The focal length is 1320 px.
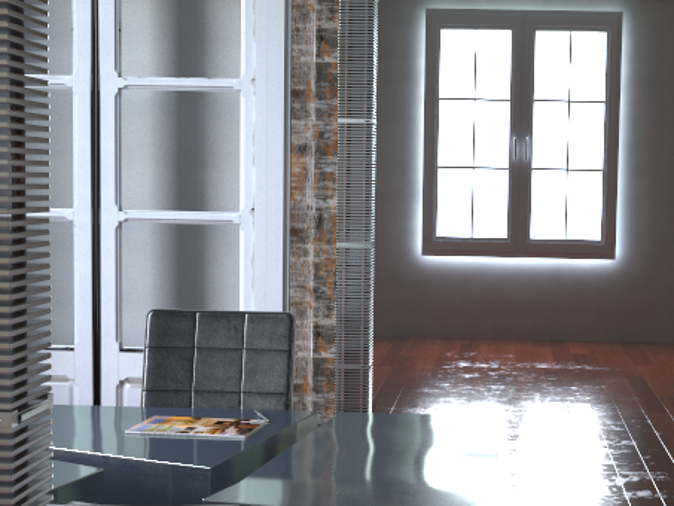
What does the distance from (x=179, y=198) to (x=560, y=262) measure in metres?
6.44

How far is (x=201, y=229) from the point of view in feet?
15.5

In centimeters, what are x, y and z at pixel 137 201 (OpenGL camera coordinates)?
(-70, 18, -476)

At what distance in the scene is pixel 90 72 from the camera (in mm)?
4387

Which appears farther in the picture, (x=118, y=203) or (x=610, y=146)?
(x=610, y=146)

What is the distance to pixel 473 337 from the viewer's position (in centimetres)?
1083

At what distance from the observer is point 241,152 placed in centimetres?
435

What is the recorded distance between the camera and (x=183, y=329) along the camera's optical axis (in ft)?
12.5

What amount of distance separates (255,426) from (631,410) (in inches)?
178

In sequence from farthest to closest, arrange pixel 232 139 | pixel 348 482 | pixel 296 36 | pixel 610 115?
1. pixel 610 115
2. pixel 232 139
3. pixel 296 36
4. pixel 348 482

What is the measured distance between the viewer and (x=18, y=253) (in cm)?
123

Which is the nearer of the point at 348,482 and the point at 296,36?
the point at 348,482

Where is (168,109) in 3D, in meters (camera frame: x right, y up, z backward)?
(-0.58, 0.50, -4.72)

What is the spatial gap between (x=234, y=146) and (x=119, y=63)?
20.5 inches

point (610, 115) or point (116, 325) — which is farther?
point (610, 115)

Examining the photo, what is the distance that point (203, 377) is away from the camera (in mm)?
3789

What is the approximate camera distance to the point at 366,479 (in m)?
2.82

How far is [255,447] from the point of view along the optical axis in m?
3.20

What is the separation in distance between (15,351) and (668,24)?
9954 millimetres

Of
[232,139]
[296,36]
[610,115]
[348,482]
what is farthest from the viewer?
[610,115]

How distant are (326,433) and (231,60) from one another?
1799 mm

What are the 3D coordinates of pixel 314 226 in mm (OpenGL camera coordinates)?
(-70, 84, -4315)

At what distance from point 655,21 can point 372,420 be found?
778 centimetres
